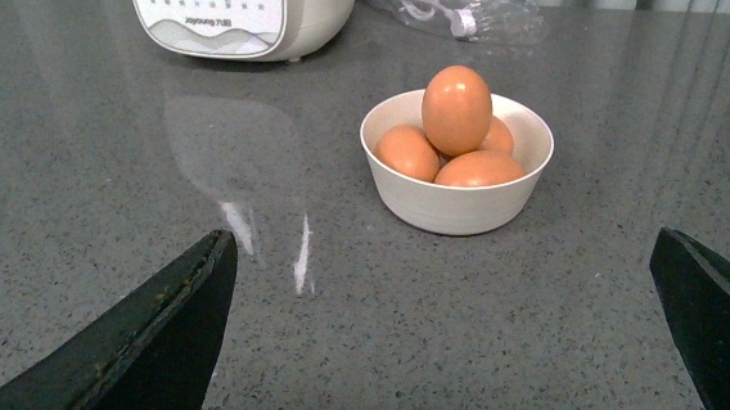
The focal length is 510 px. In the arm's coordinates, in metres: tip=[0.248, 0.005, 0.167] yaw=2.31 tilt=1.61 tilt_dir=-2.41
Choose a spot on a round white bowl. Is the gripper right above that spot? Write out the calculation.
Round white bowl: at (456, 207)
Going straight down, the gripper lands: below the image
Offset right in the image ≈ 0.025 m
Offset up in the image ≈ 0.151 m
Image right, in the arm's axes = (cos(yaw), sin(yaw)) = (cos(2.31), sin(2.31)) = (-0.674, 0.739)
Image up, in the arm's axes = (-sin(yaw), cos(yaw)) = (-0.739, -0.674)
Move = offset right × image right + offset up × image up = 0.025 × (-0.674, 0.739) + 0.151 × (-0.739, -0.674) = (-0.128, -0.083) m
New position = tip + move = (0.248, 0.005) + (-0.128, -0.083) = (0.120, -0.078) m
Distance to move = √((-0.128)² + (-0.083)²) = 0.153 m
Lined up (within 0.02 m)? 0.153 ≥ 0.02, so no
